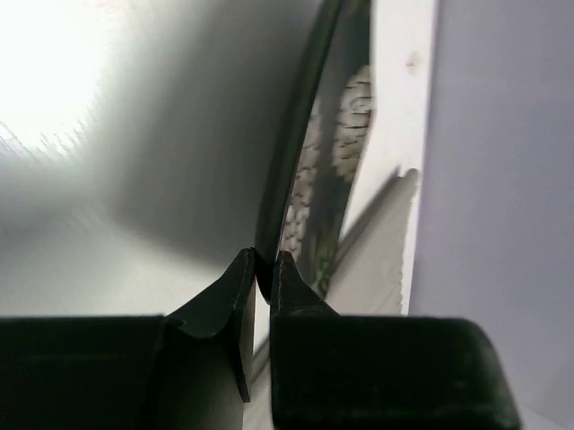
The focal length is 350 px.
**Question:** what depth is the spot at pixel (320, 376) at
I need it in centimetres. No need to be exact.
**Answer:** Approximately 3 centimetres

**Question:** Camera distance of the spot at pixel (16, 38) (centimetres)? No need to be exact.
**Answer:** Approximately 12 centimetres

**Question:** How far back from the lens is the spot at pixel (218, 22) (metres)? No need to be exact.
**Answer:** Approximately 0.18 metres

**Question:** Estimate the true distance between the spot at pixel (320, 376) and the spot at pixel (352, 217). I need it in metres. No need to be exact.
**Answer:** Approximately 0.36 metres

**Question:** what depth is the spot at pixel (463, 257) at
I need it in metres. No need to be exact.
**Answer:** Approximately 0.63 metres

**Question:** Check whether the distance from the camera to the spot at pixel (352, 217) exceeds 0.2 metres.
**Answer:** Yes

